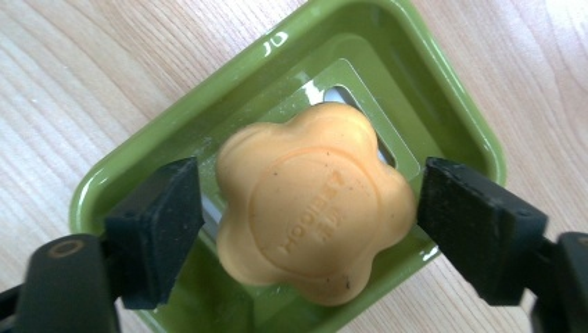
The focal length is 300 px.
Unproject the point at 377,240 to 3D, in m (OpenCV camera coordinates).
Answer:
(0.023, 0.020, 0.081)

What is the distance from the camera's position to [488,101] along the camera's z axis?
5.21 inches

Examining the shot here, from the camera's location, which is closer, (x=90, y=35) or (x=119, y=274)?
(x=119, y=274)

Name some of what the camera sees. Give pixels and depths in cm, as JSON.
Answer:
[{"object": "green dish", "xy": [458, 118], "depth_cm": 9.1}, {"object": "orange flower-shaped soap", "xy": [312, 208], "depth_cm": 7.4}]

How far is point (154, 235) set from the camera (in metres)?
0.063

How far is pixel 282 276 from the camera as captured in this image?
8.2 cm

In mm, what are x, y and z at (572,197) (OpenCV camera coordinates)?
(132, 14, 141)

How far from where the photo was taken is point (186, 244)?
0.272 feet

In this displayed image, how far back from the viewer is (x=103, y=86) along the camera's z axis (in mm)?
119

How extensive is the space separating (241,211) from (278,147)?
0.021 metres

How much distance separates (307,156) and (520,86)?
121 mm

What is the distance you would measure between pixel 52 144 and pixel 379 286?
0.136 meters

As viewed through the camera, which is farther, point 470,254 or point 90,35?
point 90,35

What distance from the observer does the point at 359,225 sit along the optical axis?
78 mm

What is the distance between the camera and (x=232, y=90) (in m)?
0.088

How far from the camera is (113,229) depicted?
61 mm

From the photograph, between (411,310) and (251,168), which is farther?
(411,310)

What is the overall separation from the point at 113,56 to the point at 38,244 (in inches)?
3.32
